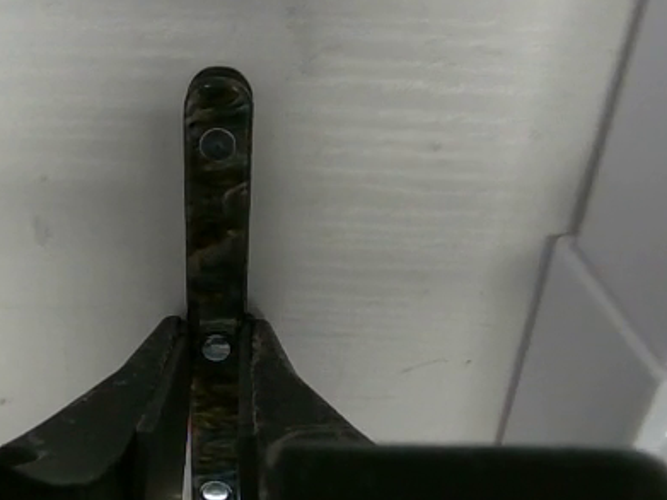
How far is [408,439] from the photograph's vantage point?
0.556 feet

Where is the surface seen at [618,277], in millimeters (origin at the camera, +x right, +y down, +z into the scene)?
(48, 5, 122)

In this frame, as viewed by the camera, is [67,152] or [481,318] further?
[481,318]

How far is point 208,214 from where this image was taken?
123 mm

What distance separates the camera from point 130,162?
125 mm

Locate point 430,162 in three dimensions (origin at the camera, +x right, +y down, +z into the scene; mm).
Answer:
(18, -16, 131)

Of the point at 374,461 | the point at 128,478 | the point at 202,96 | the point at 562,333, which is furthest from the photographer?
the point at 562,333

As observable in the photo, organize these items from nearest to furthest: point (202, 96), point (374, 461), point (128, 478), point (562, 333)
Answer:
point (374, 461), point (128, 478), point (202, 96), point (562, 333)

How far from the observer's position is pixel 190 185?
0.120 m

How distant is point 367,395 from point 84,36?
0.100 metres

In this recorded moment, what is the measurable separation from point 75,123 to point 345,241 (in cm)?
5.8

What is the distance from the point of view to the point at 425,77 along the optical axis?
0.400 ft

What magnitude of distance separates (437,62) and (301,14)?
0.025m

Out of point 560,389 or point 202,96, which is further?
point 560,389

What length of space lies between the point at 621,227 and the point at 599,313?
0.015m

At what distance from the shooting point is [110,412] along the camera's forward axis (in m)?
0.087

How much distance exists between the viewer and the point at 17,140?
121 millimetres

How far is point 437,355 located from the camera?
155 mm

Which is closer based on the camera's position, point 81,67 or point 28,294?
point 81,67

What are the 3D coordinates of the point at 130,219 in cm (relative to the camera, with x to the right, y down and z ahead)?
(-4.1, -0.6, 13.1)

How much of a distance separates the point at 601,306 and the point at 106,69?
0.097 m

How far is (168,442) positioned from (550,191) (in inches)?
3.39

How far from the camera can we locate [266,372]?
106mm
